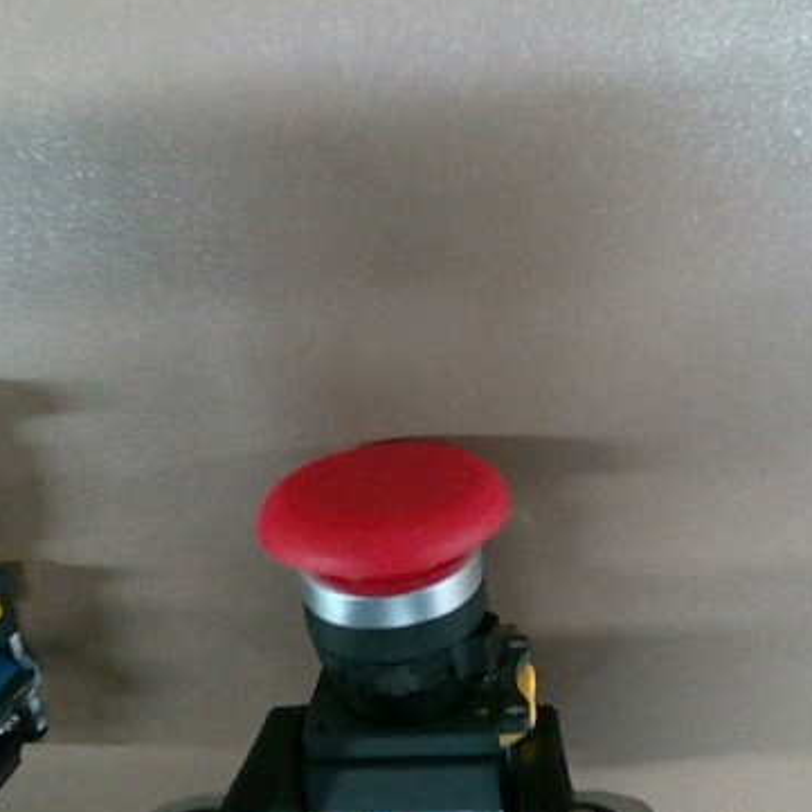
1. Give your best guess for how wide the red button seen at (381,520) is. Answer in cm.
3.9 centimetres
2. Checking: how far is the red button seen at (381,520) from my camera right now in cm?
13.3 centimetres
